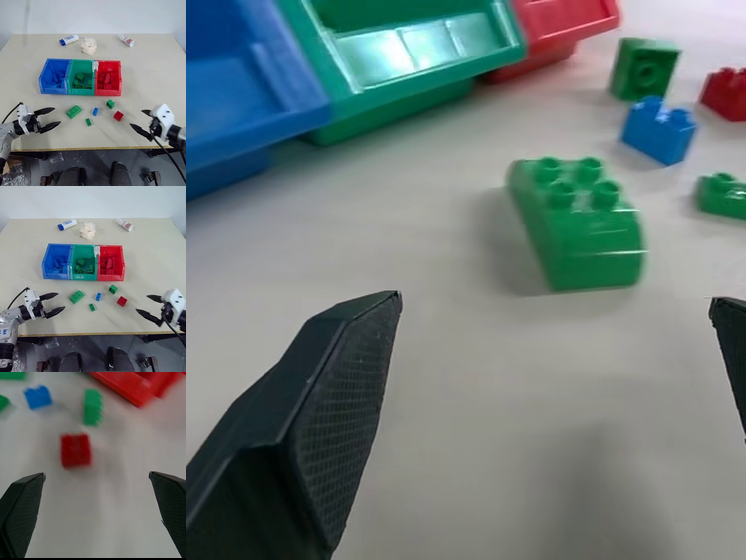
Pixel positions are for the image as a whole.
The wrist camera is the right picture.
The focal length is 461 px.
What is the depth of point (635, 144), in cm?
23.5
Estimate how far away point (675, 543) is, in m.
0.090
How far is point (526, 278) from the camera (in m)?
0.151
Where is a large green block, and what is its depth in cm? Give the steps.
Pixel: (576, 221)
Opposite edges: (530, 241), (626, 201)
Size in the image = sqrt((626 - 530)^2 + (241 - 201)^2) = 104 px
Physical size: about 3.5 cm
Depth = focal length * physical size / size in the image = 461 * 3.5 / 104 = 15.5 cm
